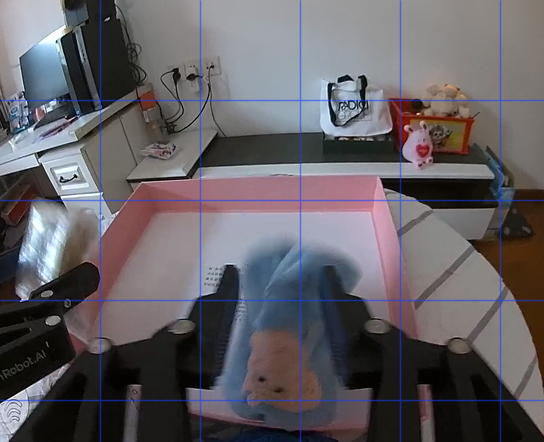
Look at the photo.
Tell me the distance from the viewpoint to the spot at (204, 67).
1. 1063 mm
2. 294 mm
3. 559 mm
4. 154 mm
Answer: 1
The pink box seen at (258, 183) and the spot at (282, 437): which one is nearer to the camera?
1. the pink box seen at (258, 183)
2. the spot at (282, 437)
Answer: 2
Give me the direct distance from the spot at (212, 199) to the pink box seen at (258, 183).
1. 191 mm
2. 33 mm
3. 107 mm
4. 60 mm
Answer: 4
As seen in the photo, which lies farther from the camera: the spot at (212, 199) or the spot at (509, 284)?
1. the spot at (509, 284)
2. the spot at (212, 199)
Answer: 1
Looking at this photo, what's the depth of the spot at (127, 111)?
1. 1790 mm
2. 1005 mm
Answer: 2
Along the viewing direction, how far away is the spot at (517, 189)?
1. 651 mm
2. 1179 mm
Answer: 2
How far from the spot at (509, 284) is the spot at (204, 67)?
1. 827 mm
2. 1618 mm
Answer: 2
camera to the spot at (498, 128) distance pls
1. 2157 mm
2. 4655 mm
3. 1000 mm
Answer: 3
